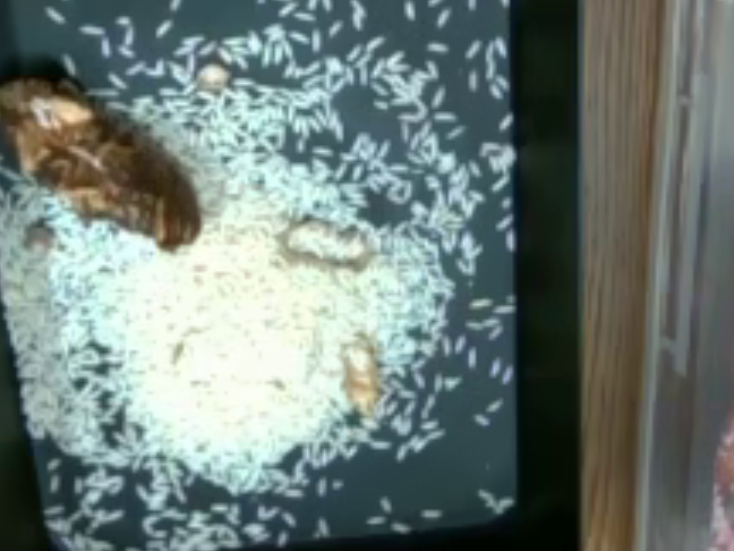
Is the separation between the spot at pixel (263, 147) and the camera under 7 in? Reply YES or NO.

NO

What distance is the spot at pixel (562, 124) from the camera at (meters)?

~0.352 m

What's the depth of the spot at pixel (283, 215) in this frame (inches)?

~13.8 in

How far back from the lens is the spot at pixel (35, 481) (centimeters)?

~38.4 cm

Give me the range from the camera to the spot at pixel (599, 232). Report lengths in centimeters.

~37.1 cm

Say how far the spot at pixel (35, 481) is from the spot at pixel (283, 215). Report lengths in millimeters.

~130 mm

